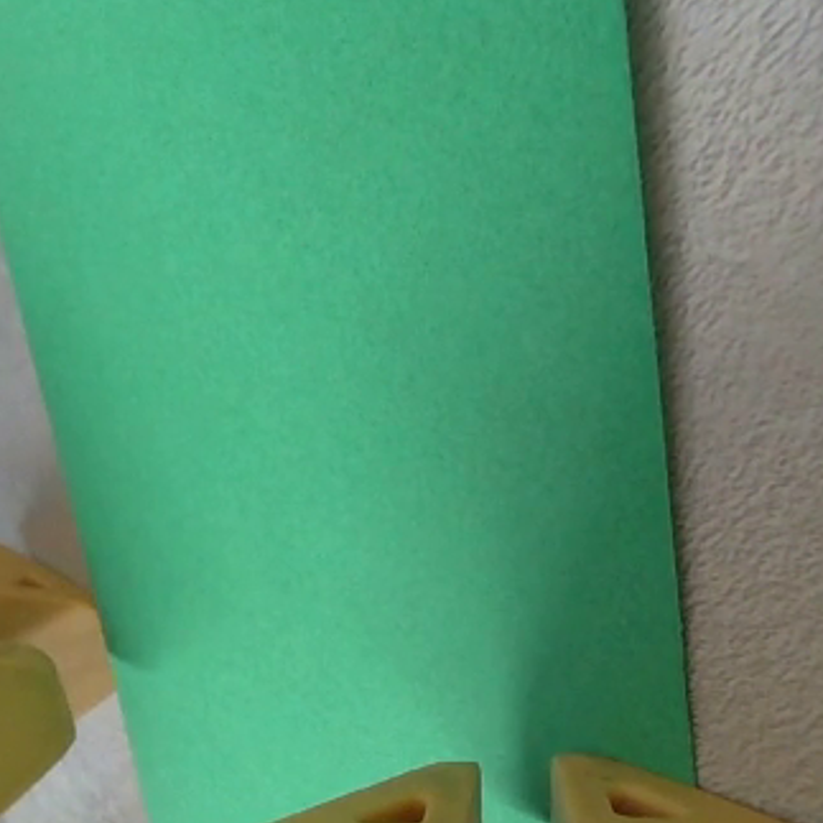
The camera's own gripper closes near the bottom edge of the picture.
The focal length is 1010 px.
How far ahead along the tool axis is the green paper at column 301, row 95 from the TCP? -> 17 mm
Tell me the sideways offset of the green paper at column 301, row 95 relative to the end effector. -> 19 mm to the left
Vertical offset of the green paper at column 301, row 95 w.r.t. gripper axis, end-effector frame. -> 61 mm up
